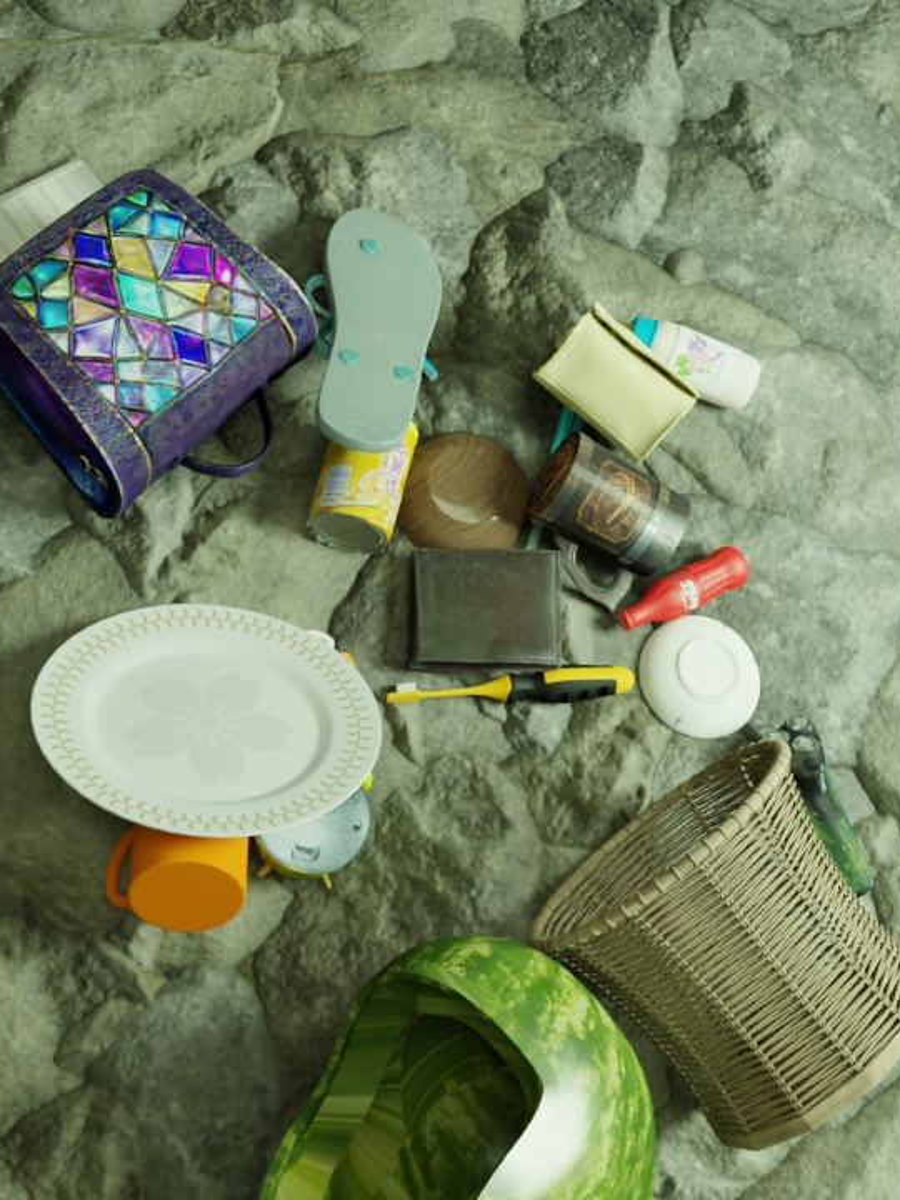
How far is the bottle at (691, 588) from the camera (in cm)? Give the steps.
Opposite edges: (618, 625), (746, 558)
Real size parallel to the image plane ≈ 11.7 cm
Size in pixels = √((746 − 618)² + (625 − 558)²) = 144 px
Focal length ≈ 1530 px
Depth = focal length × real size ÷ size in pixels = 1530 × 11.7 ÷ 144 = 124.3 cm
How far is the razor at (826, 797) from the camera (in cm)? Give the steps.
Opposite edges: (791, 718), (863, 895)
Real size parallel to the image plane ≈ 15.1 cm
Size in pixels = √((863 − 791)² + (895 − 718)²) = 191 px
Depth = focal length × real size ÷ size in pixels = 1530 × 15.1 ÷ 191 = 121.0 cm
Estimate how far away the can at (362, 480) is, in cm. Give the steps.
Opposite edges: (412, 423), (379, 550)
Real size parallel to the image plane ≈ 10.3 cm
Size in pixels = √((412 − 379)² + (550 − 423)²) = 131 px
Depth = focal length × real size ÷ size in pixels = 1530 × 10.3 ÷ 131 = 120.3 cm
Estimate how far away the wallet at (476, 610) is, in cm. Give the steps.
Opposite edges: (411, 610), (558, 610)
Real size parallel to the image plane ≈ 11.5 cm
Size in pixels = 558 − 411 = 147 px
Depth = focal length × real size ÷ size in pixels = 1530 × 11.5 ÷ 147 = 119.7 cm
